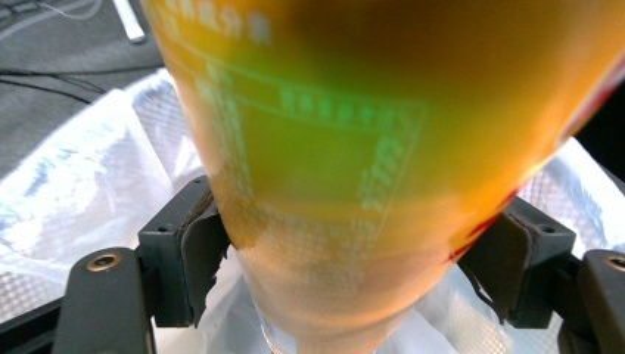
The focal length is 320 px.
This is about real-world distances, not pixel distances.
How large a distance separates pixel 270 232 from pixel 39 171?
0.364 ft

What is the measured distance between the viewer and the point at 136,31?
4.737 ft

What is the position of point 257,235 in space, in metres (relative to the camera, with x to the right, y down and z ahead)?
(-0.011, 0.012, 0.065)

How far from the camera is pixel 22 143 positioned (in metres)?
1.16

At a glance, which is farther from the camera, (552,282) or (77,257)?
(77,257)

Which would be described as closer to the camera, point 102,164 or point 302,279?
point 302,279

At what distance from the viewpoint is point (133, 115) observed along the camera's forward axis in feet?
0.45

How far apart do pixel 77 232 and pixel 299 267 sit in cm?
10.6

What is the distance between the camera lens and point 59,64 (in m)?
1.36

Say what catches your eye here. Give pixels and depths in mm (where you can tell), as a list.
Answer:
- blurred yellow wall [354, 148]
- bag liner [80, 168]: 125 mm

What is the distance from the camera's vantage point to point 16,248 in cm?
11.0

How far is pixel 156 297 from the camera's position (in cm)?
6.9

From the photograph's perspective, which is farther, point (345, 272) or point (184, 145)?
point (184, 145)

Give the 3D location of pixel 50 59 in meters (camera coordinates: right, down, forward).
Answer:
(-1.132, -0.508, 1.373)

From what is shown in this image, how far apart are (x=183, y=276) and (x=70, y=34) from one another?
189.0 cm

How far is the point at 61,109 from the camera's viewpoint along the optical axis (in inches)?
49.28

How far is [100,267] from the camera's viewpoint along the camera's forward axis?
6.1 centimetres

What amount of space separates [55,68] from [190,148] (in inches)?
64.48
